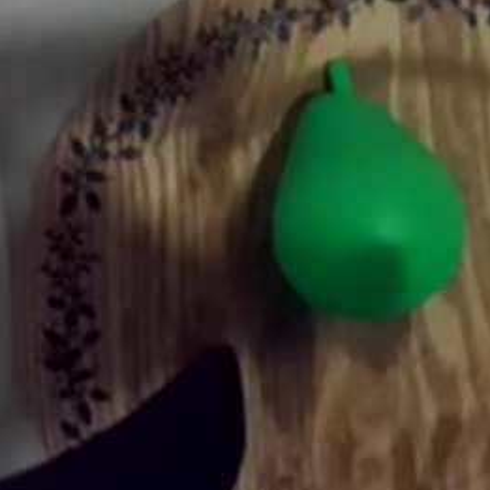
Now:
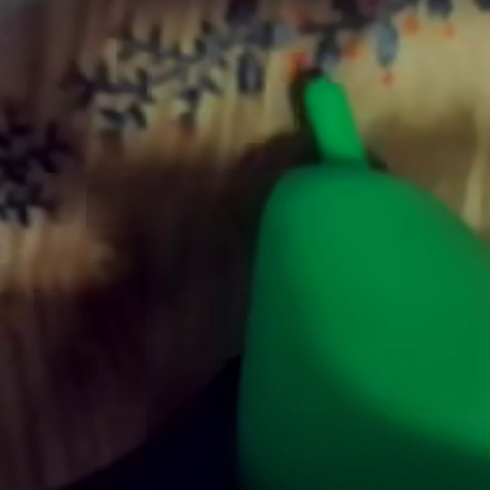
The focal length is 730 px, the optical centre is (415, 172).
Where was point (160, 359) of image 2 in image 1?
[237, 176]
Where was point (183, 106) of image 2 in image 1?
[252, 46]
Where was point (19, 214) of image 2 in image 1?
[171, 99]
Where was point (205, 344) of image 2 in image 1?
[260, 168]
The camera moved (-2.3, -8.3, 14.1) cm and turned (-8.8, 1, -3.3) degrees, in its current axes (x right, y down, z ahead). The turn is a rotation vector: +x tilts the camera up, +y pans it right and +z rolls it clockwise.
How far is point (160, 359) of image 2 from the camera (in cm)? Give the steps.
In image 1: (237, 176)
Lens distortion: too large to triangulate
Depth: about 13.6 cm
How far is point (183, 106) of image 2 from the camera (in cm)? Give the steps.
In image 1: (252, 46)
Lens distortion: too large to triangulate
Depth: about 12.6 cm
